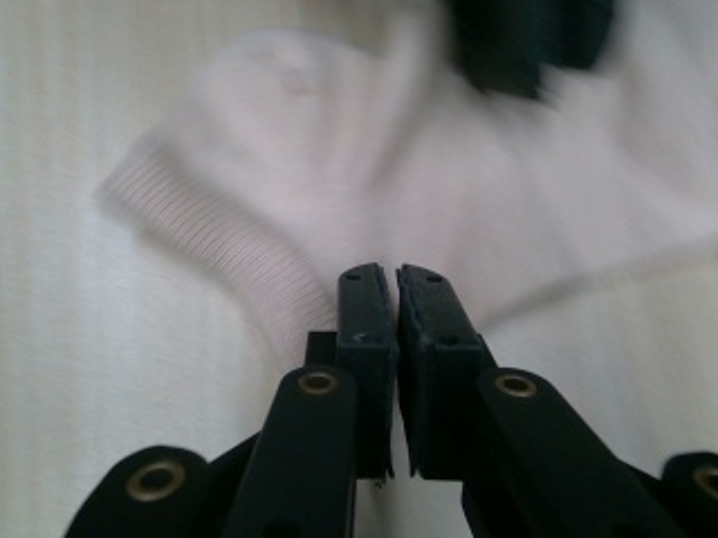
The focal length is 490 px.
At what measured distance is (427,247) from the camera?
102mm

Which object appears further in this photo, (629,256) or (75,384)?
(629,256)

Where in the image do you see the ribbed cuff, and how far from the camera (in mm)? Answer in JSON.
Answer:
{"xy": [203, 240], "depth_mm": 97}

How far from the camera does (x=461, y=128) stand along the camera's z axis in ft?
0.380

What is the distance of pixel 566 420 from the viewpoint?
6.1 centimetres

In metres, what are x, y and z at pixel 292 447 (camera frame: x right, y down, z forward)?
(-0.008, 0.021, 0.056)

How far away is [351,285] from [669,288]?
86mm

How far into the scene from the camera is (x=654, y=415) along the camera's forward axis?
115 millimetres

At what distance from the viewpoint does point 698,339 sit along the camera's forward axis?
4.78 inches

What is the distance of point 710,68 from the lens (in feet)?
0.472

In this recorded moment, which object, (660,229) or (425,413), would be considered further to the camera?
(660,229)

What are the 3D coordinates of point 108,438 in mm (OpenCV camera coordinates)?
(-54, 36, 102)

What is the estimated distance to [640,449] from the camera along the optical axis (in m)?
0.112

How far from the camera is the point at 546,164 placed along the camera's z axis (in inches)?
5.16

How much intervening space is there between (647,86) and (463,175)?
0.233ft

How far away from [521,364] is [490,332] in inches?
0.71

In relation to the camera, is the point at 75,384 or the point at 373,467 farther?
the point at 75,384

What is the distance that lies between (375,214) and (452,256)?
0.018 metres
